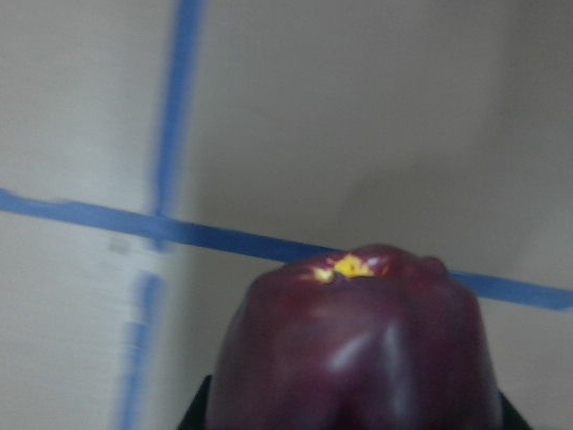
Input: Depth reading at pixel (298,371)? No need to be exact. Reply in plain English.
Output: Roughly 13 centimetres from the viewpoint.
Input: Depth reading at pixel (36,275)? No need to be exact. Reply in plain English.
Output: Roughly 22 centimetres from the viewpoint.
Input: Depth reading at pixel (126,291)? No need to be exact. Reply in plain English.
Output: Roughly 22 centimetres from the viewpoint.
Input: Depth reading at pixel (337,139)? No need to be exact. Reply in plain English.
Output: Roughly 19 centimetres from the viewpoint.
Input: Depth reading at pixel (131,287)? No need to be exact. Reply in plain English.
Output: Roughly 22 centimetres from the viewpoint.
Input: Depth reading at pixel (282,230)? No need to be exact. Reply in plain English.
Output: Roughly 20 centimetres from the viewpoint.
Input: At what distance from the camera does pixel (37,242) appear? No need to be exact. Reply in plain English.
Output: 21 centimetres.
